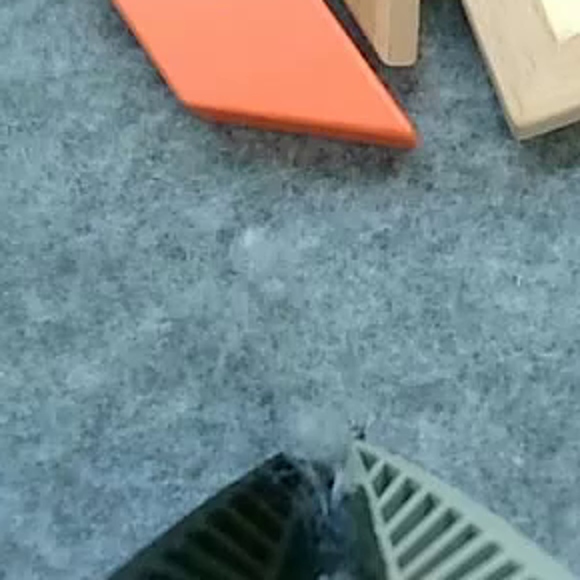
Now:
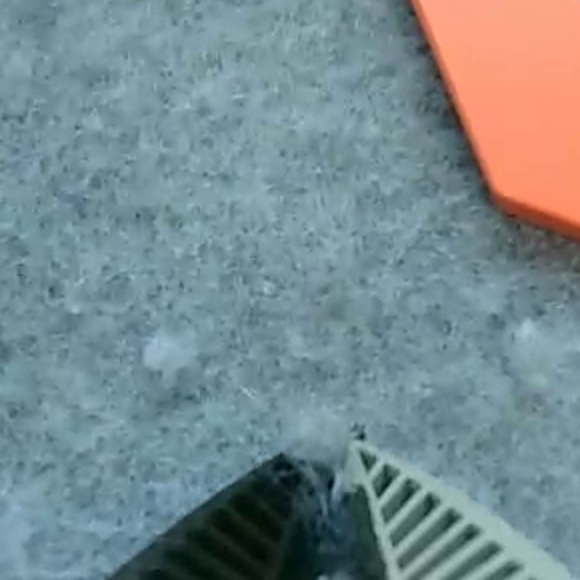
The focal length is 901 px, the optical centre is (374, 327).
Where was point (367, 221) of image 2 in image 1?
[76, 163]
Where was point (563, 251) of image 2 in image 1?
[277, 147]
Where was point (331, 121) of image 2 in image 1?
[15, 66]
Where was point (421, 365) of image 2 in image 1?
[160, 298]
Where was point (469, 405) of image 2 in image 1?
[217, 327]
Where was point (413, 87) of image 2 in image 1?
[89, 9]
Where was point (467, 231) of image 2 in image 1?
[179, 149]
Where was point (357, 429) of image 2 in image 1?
[115, 380]
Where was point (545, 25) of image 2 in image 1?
out of view
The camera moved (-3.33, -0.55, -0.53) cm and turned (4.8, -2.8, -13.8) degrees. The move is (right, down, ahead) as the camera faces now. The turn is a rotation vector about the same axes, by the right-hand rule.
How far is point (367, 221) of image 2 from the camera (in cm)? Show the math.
In image 1: (76, 163)
Lens distortion: small
Without the rotation = (76, 163) rotated by (-4.8, 2.8, 13.8) degrees = (165, 182)
Shift in x = 165 - 367 = -202 px
Pixels from centre = 165 - 374 = -209 px
Depth = (focal length * move right - pixels from centre * move ahead) / shift = (901 * (-3.33) - (-209) * (-0.53)) / (-202) = (-3000.33 - 110.77) / (-202) = -3111.1 / (-202) = 15.4 cm
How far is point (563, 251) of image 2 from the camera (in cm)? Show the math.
In image 1: (277, 147)
Lens distortion: small
Without the rotation = (277, 147) rotated by (-4.8, 2.8, 13.8) degrees = (358, 212)
Shift in x = 358 - 563 = -205 px
Pixels from centre = 358 - 374 = -16 px
Depth = (focal length * move right - pixels from centre * move ahead) / shift = (901 * (-3.33) - (-16) * (-0.53)) / (-205) = (-3000.33 - 8.48) / (-205) = -3008.81 / (-205) = 14.7 cm
